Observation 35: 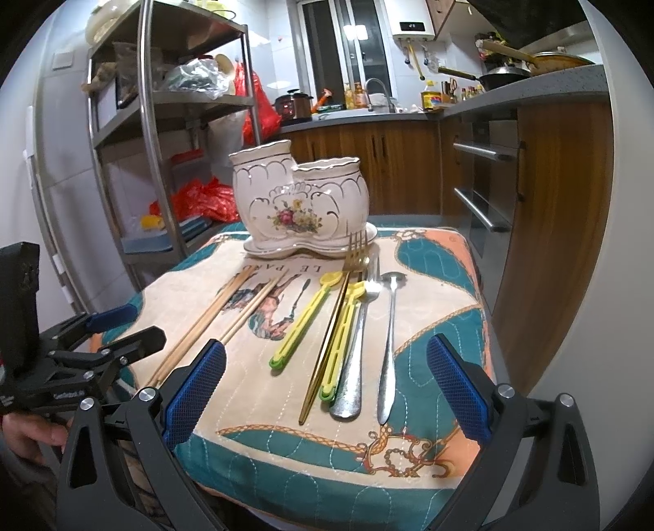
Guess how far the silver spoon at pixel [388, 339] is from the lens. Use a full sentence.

Looking through the camera, the silver spoon at pixel [388, 339] is about 184 millimeters away.

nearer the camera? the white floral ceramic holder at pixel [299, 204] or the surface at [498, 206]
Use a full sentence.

Out of the white floral ceramic holder at pixel [299, 204] and the surface at [498, 206], closest to the camera is the white floral ceramic holder at pixel [299, 204].

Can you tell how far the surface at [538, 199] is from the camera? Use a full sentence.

Measured from the camera, the surface at [538, 199] is 378 millimeters away.

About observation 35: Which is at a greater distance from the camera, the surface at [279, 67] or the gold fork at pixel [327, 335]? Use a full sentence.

Depth comparison of the surface at [279, 67] and the gold fork at pixel [327, 335]: the farther is the surface at [279, 67].

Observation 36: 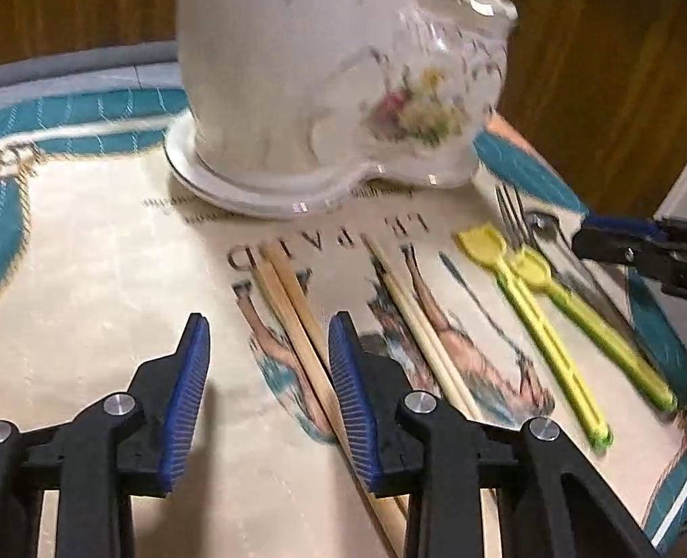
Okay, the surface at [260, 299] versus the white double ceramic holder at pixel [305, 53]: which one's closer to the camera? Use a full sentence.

Of the white double ceramic holder at pixel [305, 53] and the surface at [260, 299], the one nearer the lens is the white double ceramic holder at pixel [305, 53].

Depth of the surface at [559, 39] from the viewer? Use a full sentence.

The surface at [559, 39] sits 467 millimeters from the camera.

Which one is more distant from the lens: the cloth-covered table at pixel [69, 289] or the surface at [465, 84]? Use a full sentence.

Looking at the cloth-covered table at pixel [69, 289] and the surface at [465, 84], the one further back is the surface at [465, 84].

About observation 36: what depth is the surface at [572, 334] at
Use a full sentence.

Measured from the camera, the surface at [572, 334] is 195 millimeters away.

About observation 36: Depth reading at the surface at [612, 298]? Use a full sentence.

The surface at [612, 298] sits 222 millimeters from the camera.

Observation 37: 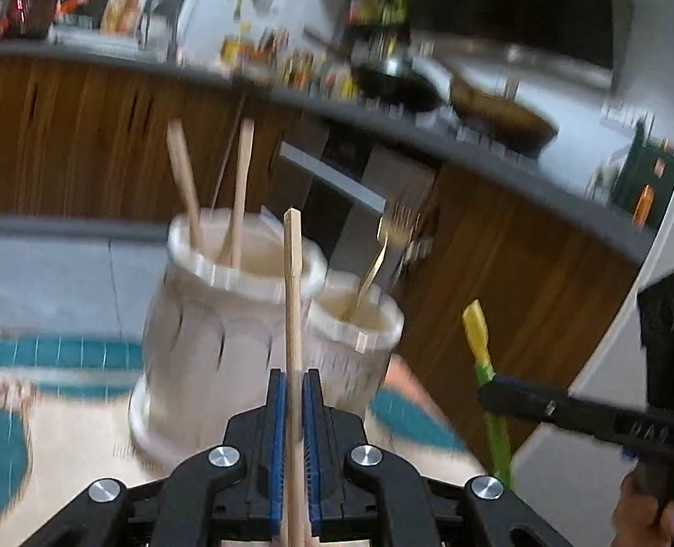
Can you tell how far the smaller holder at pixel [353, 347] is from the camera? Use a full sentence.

In this image, the depth of the smaller holder at pixel [353, 347] is roughly 226 millimeters.

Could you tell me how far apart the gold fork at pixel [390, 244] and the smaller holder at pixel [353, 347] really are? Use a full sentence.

Between the gold fork at pixel [390, 244] and the smaller holder at pixel [353, 347], the distance is 105 millimeters.

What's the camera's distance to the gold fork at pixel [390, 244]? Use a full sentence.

The image puts the gold fork at pixel [390, 244] at a depth of 301 millimeters.

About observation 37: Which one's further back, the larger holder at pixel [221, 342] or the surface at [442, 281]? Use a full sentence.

Between the larger holder at pixel [221, 342] and the surface at [442, 281], the more distant from the lens is the surface at [442, 281].

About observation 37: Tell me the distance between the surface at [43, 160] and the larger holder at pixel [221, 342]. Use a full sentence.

The distance of the surface at [43, 160] from the larger holder at pixel [221, 342] is about 1450 millimeters.

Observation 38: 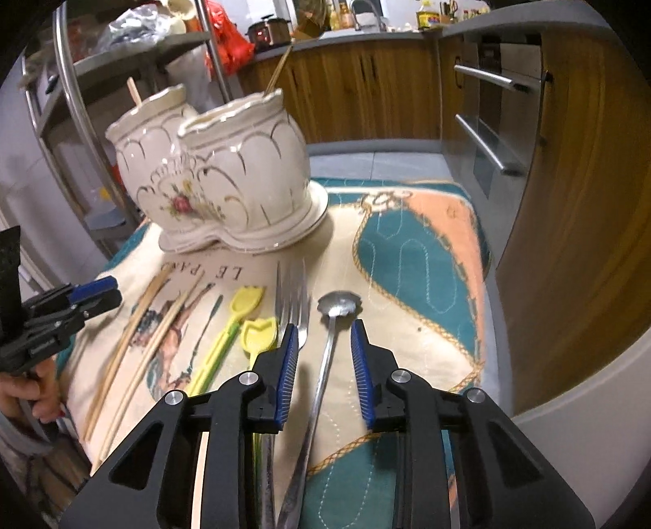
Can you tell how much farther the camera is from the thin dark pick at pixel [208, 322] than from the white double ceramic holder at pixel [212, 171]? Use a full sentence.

The distance from the camera to the thin dark pick at pixel [208, 322] exceeds that to the white double ceramic holder at pixel [212, 171] by 34 millimeters.

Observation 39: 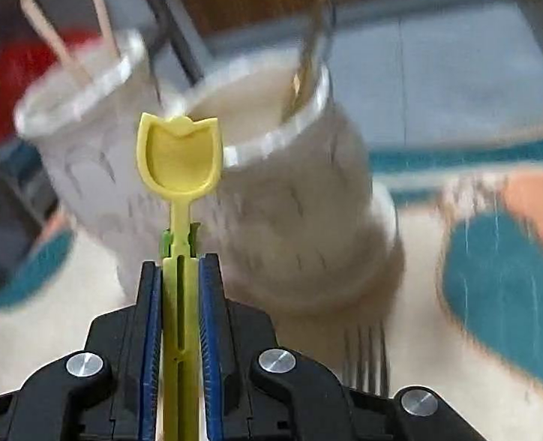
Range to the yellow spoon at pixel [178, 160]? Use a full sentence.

In camera coordinates, the yellow spoon at pixel [178, 160] has a depth of 129 millimeters.

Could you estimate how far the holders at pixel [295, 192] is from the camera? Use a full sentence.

The scene depth at the holders at pixel [295, 192] is 193 millimeters.

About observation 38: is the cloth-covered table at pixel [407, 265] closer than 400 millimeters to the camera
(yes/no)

Yes

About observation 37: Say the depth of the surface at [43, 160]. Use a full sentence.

The surface at [43, 160] lies at roughly 1077 millimeters from the camera.

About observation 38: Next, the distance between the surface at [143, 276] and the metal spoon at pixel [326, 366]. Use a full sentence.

The distance of the surface at [143, 276] from the metal spoon at pixel [326, 366] is about 223 millimeters.

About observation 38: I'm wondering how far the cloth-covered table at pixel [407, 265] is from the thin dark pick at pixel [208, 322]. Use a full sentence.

distance from the thin dark pick at pixel [208, 322] to the cloth-covered table at pixel [407, 265] is roughly 149 millimeters

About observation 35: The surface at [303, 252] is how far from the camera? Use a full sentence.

Relative to the camera, the surface at [303, 252] sits at a depth of 342 millimeters.

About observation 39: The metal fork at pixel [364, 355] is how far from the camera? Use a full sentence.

From where the picture was taken, the metal fork at pixel [364, 355] is about 229 millimeters away.

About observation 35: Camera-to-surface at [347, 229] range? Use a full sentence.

Relative to the camera, the surface at [347, 229] sits at a depth of 285 millimeters.

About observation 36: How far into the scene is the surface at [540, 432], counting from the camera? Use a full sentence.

From the lens, the surface at [540, 432] is about 76 millimeters away.

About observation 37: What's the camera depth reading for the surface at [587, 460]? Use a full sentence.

From the lens, the surface at [587, 460] is about 346 millimeters away.

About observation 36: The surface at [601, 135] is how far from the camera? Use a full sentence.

As far as I can tell, the surface at [601, 135] is 466 millimeters from the camera.

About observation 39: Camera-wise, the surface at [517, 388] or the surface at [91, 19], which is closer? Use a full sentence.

Of the two, the surface at [517, 388] and the surface at [91, 19], the one nearest the camera is the surface at [517, 388].

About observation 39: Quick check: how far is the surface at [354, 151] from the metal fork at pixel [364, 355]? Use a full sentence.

Taking depth into account, the surface at [354, 151] and the metal fork at pixel [364, 355] are 103 millimeters apart.

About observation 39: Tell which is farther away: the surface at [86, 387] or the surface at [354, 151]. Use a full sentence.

Looking at the surface at [86, 387] and the surface at [354, 151], the one further back is the surface at [354, 151].

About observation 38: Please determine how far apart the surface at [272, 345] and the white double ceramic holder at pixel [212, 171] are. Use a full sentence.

Measured point to point, the surface at [272, 345] and the white double ceramic holder at pixel [212, 171] are 112 millimeters apart.

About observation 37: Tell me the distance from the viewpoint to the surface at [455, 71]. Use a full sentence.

Measured from the camera, the surface at [455, 71] is 728 millimeters away.

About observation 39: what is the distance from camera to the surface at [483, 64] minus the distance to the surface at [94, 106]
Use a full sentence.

The depth offset of the surface at [483, 64] relative to the surface at [94, 106] is 979 millimeters.

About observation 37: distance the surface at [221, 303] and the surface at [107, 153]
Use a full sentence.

The surface at [107, 153] lies at a distance from the surface at [221, 303] of about 1419 millimeters.

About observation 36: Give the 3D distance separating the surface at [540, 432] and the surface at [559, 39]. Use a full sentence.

The straight-line distance between the surface at [540, 432] and the surface at [559, 39] is 599 millimeters.

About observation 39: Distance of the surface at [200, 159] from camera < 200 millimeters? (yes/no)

Yes

